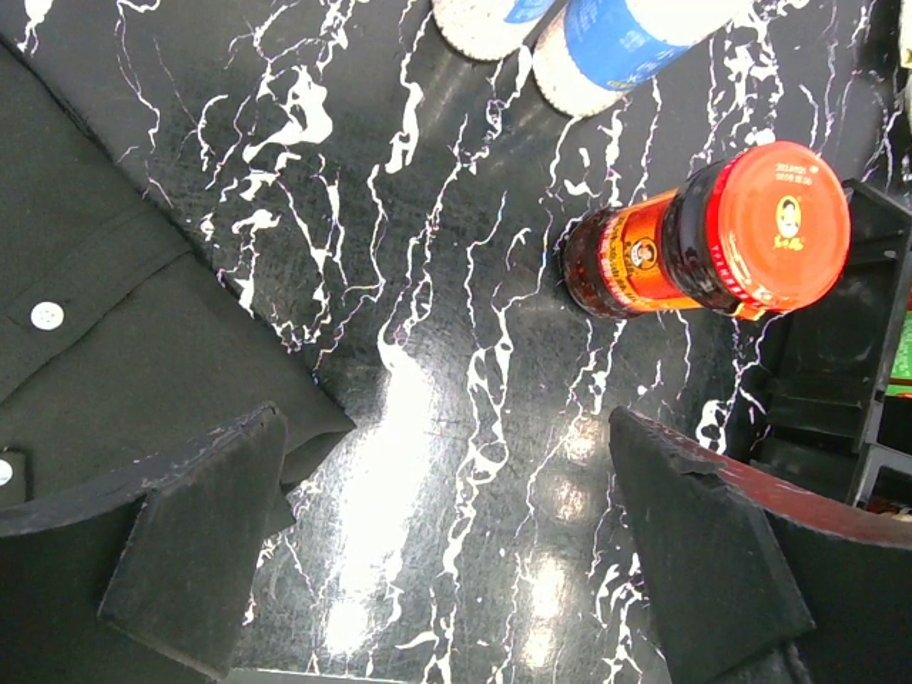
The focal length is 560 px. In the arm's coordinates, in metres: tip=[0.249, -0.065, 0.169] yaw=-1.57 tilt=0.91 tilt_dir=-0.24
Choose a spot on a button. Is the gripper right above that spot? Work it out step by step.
Button: pixel (46, 314)
Spot straight below the gripper: (365, 385)
Error right in the picture ≈ -0.138 m
Error up in the picture ≈ 0.031 m
Picture right, in the arm's axes = (cos(yaw), sin(yaw)) = (cos(-1.57), sin(-1.57)) = (0.001, -1.000)
Picture up, in the arm's axes = (-sin(yaw), cos(yaw)) = (1.000, 0.001)
Move = error right × picture right + error up × picture up = -0.138 × (0.001, -1.000) + 0.031 × (1.000, 0.001) = (0.031, 0.138) m
New position = tip + move = (0.249, -0.065) + (0.031, 0.138) = (0.280, 0.073) m
Length of the move = √(0.031² + 0.138²) = 0.141 m
Lined up (within 0.02 m)? 0.141 ≥ 0.02, so no
